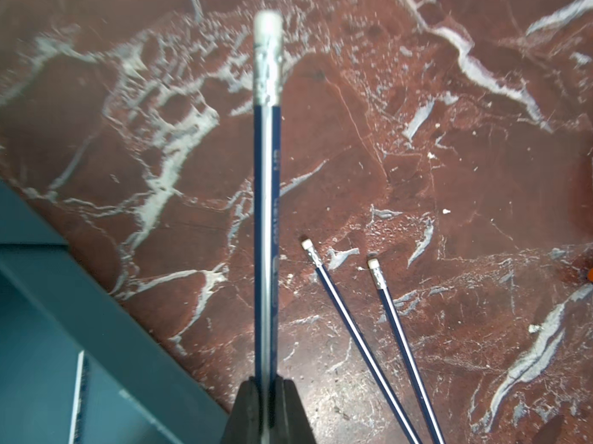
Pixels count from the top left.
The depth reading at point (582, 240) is 23.7 cm.
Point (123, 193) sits 19.7 cm from the camera.
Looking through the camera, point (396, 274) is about 21.8 cm away.
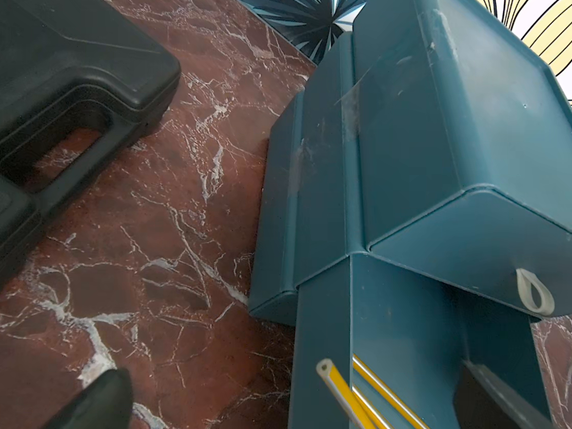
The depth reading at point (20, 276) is 23.6 cm.
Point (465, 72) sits 17.8 cm from the camera.
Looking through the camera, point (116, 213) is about 28.3 cm away.
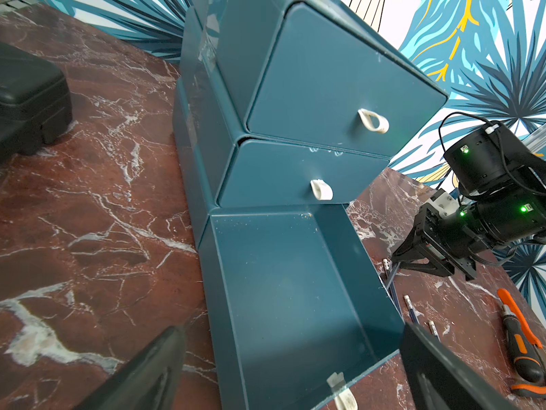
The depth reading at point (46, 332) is 17.7 cm.
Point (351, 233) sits 29.4 cm from the camera.
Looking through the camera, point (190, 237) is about 26.4 cm away.
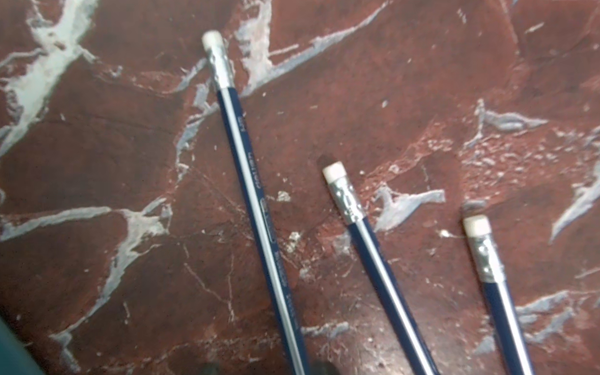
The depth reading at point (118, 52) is 11.5 cm.
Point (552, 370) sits 11.7 cm from the camera.
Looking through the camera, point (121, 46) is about 11.5 cm away.
